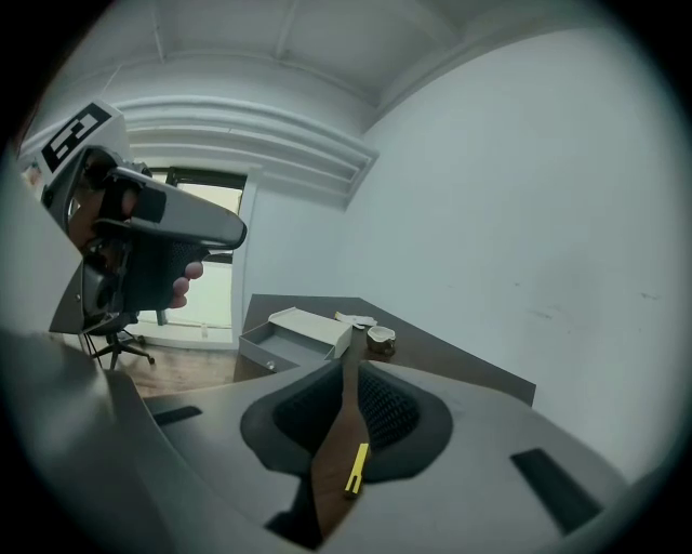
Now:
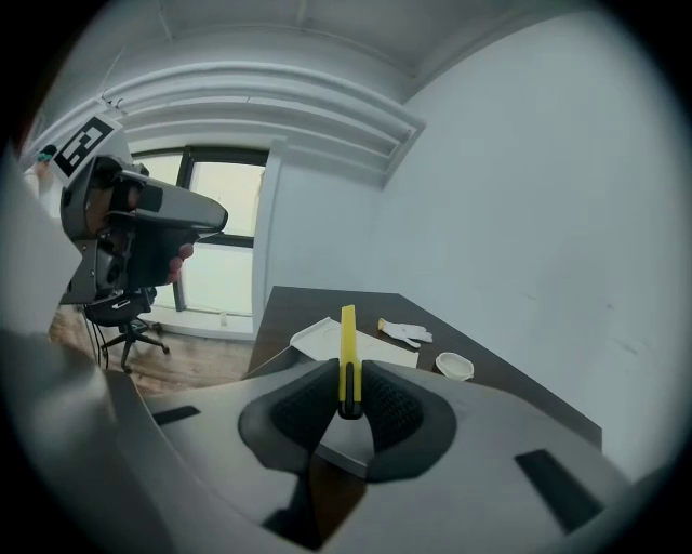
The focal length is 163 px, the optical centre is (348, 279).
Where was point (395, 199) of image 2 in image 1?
[354, 219]
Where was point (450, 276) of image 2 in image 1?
[394, 278]
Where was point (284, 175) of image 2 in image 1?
[260, 199]
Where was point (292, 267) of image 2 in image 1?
[267, 280]
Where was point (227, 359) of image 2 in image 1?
[210, 367]
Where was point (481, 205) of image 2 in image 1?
[414, 221]
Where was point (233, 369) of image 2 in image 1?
[216, 375]
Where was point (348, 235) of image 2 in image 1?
[316, 250]
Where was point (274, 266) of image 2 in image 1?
[251, 279]
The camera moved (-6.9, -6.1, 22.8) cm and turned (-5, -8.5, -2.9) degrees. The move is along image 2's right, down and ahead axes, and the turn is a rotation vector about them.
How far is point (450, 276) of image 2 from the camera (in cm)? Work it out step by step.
Match in image 1: (394, 278)
Lens distortion: too large to triangulate
Estimated depth ≈ 76.7 cm
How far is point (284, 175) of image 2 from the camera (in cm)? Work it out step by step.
Match in image 1: (260, 199)
Lens distortion: too large to triangulate
Estimated depth ≈ 122.3 cm
